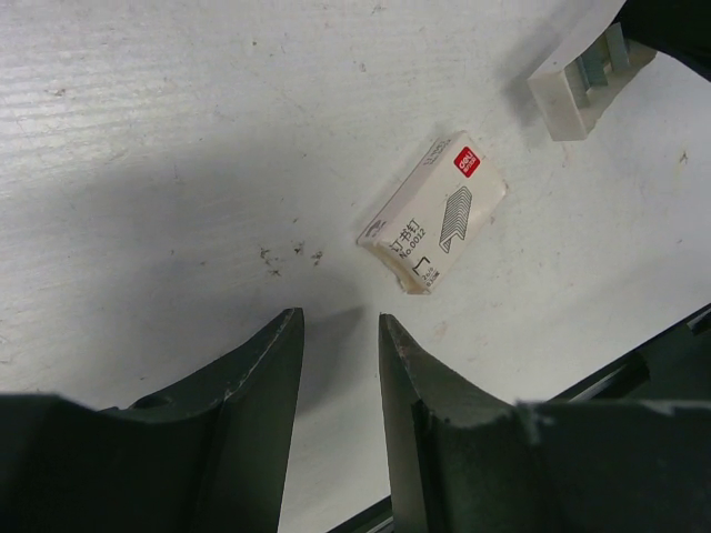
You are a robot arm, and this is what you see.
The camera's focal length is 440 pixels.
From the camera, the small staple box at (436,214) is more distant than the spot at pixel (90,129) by 37 mm.
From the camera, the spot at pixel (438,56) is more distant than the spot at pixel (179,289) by 26 mm.
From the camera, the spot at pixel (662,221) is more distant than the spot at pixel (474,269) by 61 mm.
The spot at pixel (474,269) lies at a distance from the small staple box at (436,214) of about 48 mm.
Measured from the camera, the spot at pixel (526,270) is 203 mm away.
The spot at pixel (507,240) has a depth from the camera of 193 mm.
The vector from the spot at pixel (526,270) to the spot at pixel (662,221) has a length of 112 mm.
